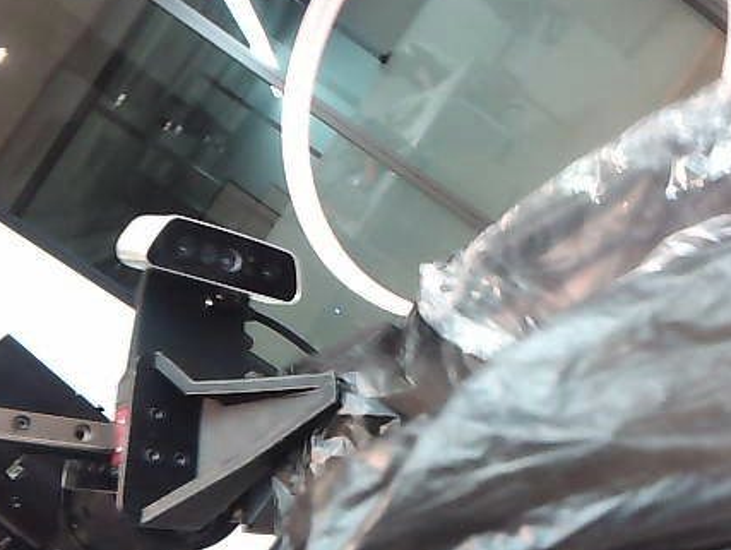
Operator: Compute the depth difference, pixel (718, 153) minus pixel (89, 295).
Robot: -806 mm
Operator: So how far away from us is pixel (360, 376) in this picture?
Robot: 245 mm
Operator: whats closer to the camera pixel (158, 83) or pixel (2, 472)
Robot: pixel (2, 472)
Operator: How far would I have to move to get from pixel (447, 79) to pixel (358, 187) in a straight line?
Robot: 504 mm
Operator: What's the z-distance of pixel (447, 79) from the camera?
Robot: 2813 mm
